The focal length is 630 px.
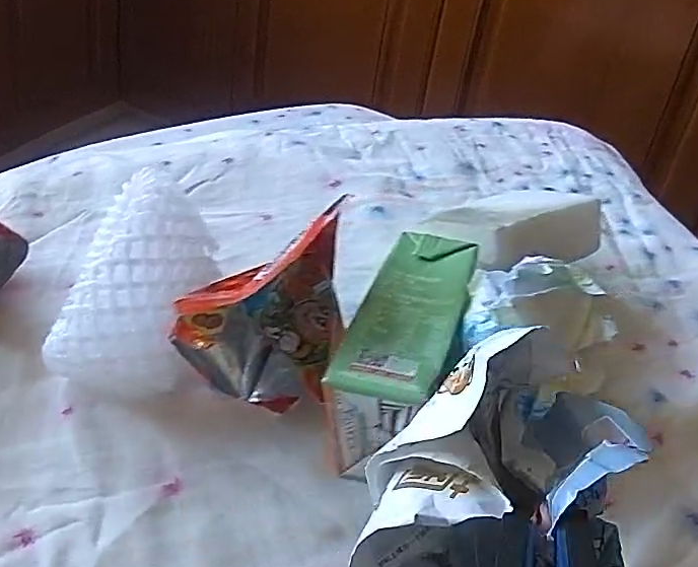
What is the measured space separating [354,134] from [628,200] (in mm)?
205

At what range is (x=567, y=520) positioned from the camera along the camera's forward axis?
0.347 feet

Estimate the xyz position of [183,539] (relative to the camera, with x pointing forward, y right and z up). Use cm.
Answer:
(21.4, -6.6, -8.9)

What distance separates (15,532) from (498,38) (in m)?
0.905

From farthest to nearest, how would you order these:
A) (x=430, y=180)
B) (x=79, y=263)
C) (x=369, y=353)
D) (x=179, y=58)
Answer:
(x=179, y=58), (x=430, y=180), (x=79, y=263), (x=369, y=353)

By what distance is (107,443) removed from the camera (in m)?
0.245

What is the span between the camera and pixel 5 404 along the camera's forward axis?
0.843 feet

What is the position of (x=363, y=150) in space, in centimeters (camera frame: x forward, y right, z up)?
(44.3, 0.7, 9.3)

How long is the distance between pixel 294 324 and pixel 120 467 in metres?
0.092

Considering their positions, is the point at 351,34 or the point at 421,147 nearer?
the point at 421,147

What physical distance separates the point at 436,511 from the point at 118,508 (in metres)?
0.158

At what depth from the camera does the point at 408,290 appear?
240 millimetres

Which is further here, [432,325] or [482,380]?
[432,325]

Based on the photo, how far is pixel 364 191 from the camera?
1.306 feet

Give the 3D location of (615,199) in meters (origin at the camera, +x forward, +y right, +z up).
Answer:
(0.408, 0.180, 0.062)

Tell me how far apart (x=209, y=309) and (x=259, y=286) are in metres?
0.020

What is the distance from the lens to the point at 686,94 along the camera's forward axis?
2.432 ft

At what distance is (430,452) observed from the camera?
127mm

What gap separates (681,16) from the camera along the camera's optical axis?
27.45 inches

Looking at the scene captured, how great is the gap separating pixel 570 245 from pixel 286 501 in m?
0.184

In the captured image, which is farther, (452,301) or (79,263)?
(79,263)

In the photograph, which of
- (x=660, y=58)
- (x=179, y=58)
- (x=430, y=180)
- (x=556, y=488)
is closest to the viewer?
(x=556, y=488)

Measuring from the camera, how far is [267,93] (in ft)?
4.322
